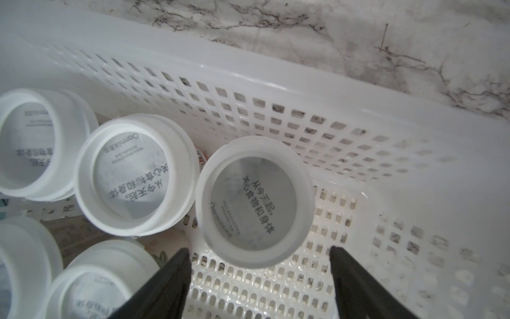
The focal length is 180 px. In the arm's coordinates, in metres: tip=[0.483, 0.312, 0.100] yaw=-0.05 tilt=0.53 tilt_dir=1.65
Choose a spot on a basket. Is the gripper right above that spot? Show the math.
Basket: pixel (406, 161)
Where the gripper would land: (257, 260)
Gap right in the picture ≈ 0.085 m
Gap up in the picture ≈ 0.050 m
Picture right, in the arm's axes = (cos(yaw), sin(yaw)) = (cos(-0.05), sin(-0.05)) = (0.999, -0.050)
Picture up, in the arm's axes = (-sin(yaw), cos(yaw)) = (0.050, 0.999)
Move = gap right · picture right + gap up · picture up = 0.085 · (0.999, -0.050) + 0.050 · (0.050, 0.999) = (0.087, 0.046) m
Goal = tip + move = (0.483, 0.312) + (0.087, 0.046) = (0.570, 0.358) m
Distance to move = √(0.087² + 0.046²) = 0.098 m
Lined up (within 0.02 m)? 0.098 ≥ 0.02, so no
